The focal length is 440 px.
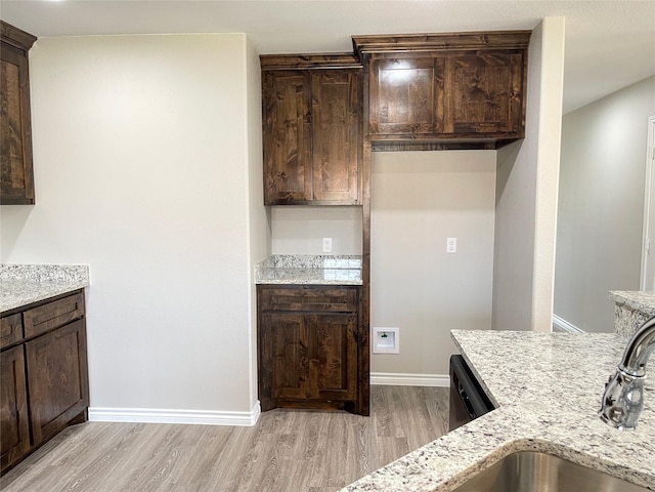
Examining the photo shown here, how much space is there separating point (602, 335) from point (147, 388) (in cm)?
257

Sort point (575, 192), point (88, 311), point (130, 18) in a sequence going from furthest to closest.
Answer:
point (575, 192)
point (88, 311)
point (130, 18)

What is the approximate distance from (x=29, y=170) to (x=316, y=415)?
2.40 metres

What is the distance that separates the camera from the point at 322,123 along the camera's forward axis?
3020mm

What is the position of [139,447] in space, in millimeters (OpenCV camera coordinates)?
(-1100, 1178, 2557)

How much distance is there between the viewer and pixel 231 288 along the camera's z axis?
274 cm

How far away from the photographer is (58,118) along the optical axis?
2.70 m

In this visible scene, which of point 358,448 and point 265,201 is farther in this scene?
point 265,201

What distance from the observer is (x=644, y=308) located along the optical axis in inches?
58.6

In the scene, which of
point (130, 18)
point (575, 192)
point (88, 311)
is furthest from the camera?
point (575, 192)

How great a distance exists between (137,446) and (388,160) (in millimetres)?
2502

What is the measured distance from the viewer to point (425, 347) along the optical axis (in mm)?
3396

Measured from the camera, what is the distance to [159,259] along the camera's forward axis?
275cm

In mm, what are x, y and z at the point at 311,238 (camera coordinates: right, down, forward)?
(-121, -59, 3334)

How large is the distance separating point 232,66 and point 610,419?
250 cm

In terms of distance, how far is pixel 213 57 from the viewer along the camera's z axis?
2623mm

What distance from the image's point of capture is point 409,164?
326 cm

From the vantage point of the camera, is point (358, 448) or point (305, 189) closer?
point (358, 448)

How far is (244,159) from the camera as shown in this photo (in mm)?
2656

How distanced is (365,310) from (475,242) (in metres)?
1.06

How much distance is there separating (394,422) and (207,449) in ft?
3.84

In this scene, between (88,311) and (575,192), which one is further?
(575,192)

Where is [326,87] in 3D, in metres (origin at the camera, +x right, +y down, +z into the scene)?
(0.00, -1.08, 3.00)
